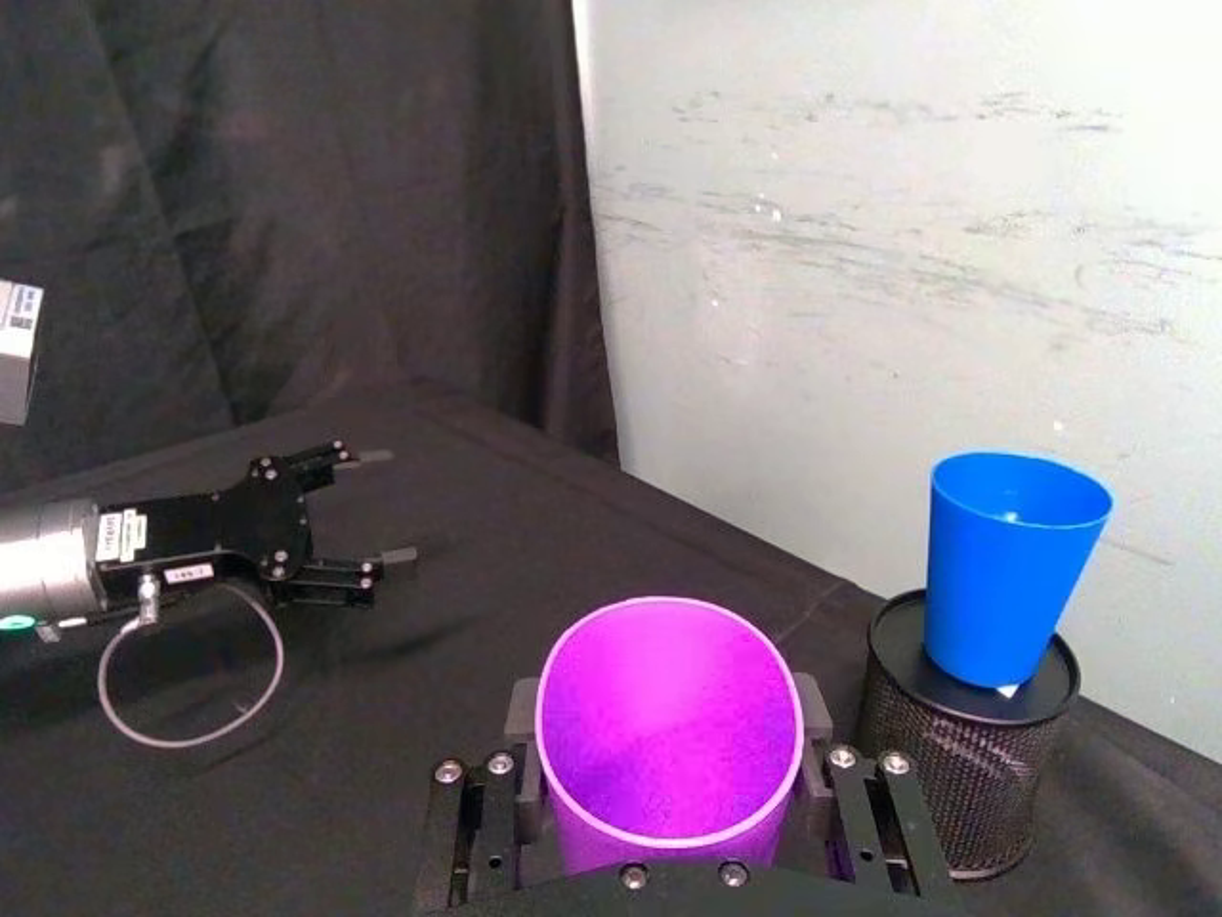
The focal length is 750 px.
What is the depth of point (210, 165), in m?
0.72
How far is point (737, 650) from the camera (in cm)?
16.1
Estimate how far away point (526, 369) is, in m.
1.03
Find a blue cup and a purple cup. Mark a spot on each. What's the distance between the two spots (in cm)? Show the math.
Blue cup: pixel (999, 526), depth ≈ 26.6 cm
Purple cup: pixel (669, 711), depth ≈ 17.2 cm
Difference across the image ≈ 13.0 cm
Depth difference = 26.6 − 17.2 = 9.4 cm
Straight-line distance = √(difference across the image² + depth difference²) = √(13.0² + 9.4²) = 16.0 cm
